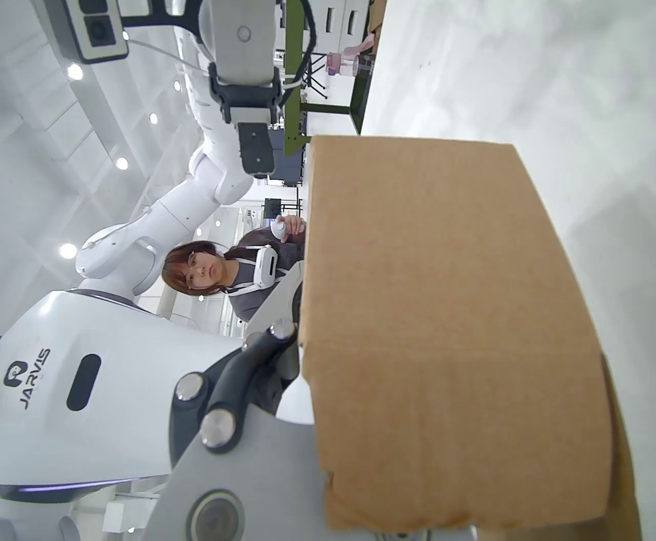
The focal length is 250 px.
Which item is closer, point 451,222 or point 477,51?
point 451,222

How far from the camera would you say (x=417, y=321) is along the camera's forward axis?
0.062 meters

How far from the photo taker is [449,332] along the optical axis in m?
0.060

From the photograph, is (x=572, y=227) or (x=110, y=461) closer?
(x=572, y=227)

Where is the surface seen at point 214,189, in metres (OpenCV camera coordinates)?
(-0.212, -0.146, 0.501)

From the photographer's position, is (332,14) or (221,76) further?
(332,14)

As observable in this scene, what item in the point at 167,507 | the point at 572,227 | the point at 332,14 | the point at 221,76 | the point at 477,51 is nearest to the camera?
the point at 167,507

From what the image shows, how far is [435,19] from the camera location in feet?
0.815

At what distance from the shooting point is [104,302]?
378 mm

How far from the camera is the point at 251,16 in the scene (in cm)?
13.8

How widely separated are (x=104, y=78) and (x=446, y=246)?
6.104 m

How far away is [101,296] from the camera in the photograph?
397 millimetres

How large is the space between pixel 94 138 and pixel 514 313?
5813 mm

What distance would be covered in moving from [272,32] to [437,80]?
20.4cm

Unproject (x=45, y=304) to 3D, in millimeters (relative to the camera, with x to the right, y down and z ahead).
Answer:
(-414, 68, 347)

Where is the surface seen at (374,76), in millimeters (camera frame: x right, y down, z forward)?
(109, -351, 448)

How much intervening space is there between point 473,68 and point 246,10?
0.198 m

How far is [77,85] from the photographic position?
3.476 m

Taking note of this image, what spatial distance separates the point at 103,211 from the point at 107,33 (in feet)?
18.053

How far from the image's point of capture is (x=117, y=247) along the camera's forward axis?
457 mm

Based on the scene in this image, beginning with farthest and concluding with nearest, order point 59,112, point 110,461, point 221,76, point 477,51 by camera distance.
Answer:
point 59,112 → point 110,461 → point 477,51 → point 221,76

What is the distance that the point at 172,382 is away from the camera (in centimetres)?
35.2

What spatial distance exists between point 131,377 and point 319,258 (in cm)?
40.4
